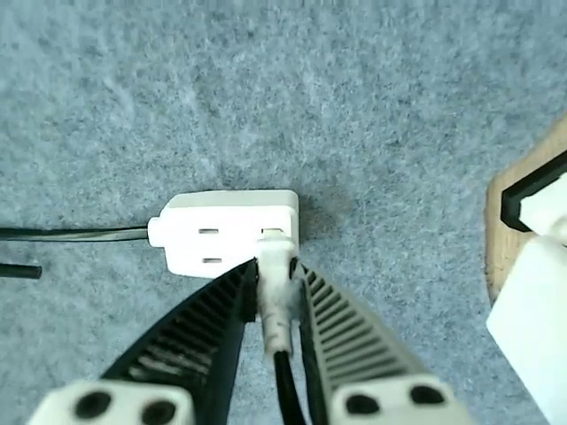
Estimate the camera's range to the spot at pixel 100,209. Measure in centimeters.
Looking through the camera, the spot at pixel 100,209 is about 16.2 centimeters away.
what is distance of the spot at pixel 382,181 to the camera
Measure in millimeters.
The spot at pixel 382,181 lies at roughly 151 millimeters from the camera.
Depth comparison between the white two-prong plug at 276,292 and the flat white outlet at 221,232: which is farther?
Ranking the white two-prong plug at 276,292 and the flat white outlet at 221,232 by depth, the farther comes out as the flat white outlet.
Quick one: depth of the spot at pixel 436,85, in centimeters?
Measured from the camera, the spot at pixel 436,85 is 13.5 centimeters away.
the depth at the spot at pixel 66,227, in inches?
The spot at pixel 66,227 lies at roughly 6.6 inches from the camera.
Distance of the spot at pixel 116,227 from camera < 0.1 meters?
no
